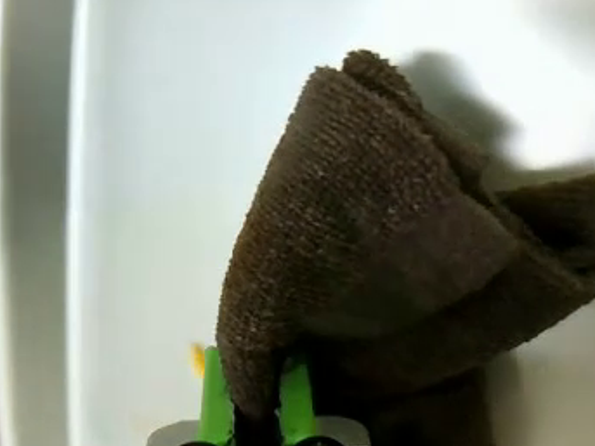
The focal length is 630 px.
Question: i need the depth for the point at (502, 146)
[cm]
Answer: Estimated at 14.9cm.

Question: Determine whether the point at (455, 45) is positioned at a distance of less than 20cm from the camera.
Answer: Yes.

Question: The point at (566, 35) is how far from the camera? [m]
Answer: I'd estimate 0.136m.

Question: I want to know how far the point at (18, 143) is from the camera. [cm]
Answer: It's 19.4cm away.

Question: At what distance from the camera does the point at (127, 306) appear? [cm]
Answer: The depth is 21.1cm.

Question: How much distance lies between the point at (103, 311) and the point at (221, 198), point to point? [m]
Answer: Straight line: 0.068m.

